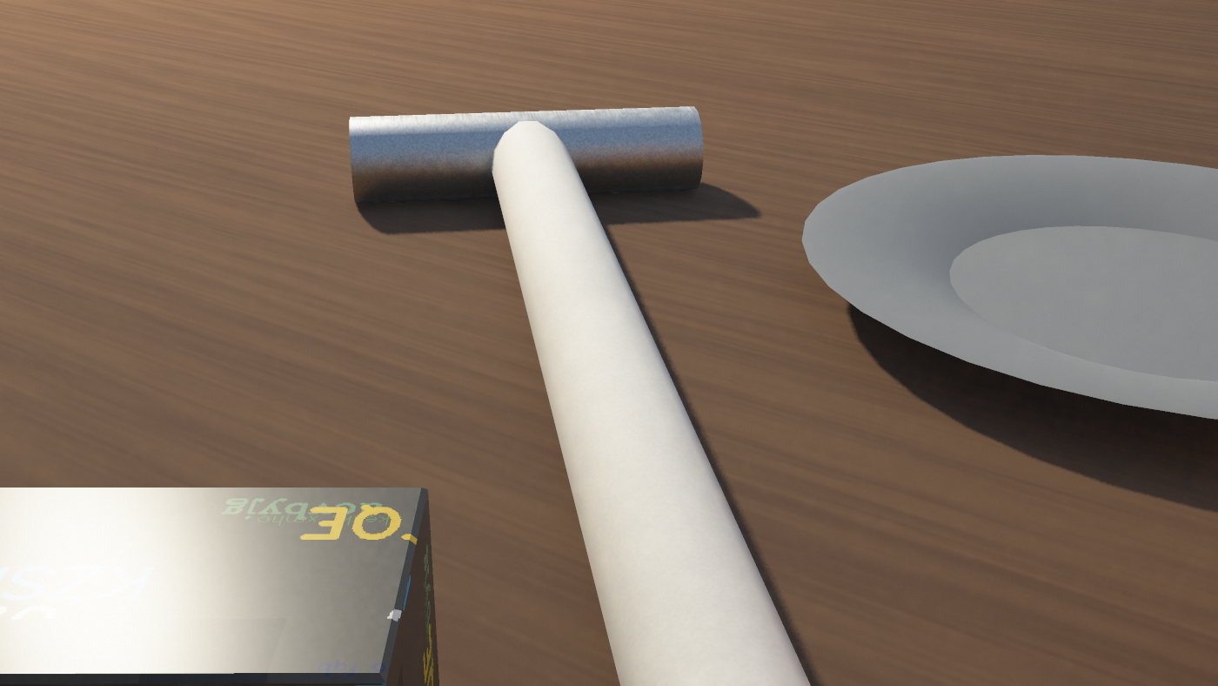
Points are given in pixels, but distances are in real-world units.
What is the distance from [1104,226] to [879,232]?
0.256ft

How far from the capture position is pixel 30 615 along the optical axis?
152 millimetres

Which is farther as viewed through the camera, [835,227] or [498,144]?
[498,144]

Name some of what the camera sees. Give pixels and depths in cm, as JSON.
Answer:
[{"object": "hammer", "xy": [605, 374], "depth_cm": 23.8}]

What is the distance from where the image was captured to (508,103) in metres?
0.52

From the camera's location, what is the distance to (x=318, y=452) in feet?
0.86

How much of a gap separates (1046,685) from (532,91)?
392 millimetres

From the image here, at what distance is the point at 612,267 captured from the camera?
293 mm

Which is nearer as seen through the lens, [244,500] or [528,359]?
[244,500]

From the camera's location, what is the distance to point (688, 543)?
0.19 m

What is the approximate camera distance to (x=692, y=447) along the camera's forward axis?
0.22 metres

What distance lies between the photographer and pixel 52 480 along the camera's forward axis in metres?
0.25

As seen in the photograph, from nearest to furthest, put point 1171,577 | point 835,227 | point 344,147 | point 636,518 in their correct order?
point 636,518, point 1171,577, point 835,227, point 344,147

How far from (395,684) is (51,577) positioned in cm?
4.6

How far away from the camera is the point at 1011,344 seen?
0.29 m

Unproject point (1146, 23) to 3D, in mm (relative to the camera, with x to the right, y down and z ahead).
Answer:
(292, -173, 693)

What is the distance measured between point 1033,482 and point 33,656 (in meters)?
0.18

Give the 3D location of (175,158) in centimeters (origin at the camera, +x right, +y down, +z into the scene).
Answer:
(-15.2, -6.5, 44.9)
